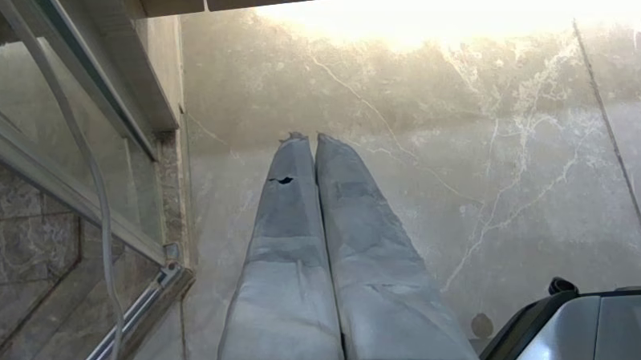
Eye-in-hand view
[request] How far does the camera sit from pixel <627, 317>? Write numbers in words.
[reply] Thirty-seven centimetres.
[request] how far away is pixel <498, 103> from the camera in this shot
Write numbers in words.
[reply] Sixty-six centimetres.
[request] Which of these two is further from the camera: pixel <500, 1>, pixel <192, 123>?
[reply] Pixel <500, 1>.
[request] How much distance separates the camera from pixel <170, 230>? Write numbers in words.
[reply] Fifty-three centimetres.
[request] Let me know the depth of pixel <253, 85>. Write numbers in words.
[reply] Sixty-three centimetres.
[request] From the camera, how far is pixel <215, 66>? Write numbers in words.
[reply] Sixty-three centimetres.
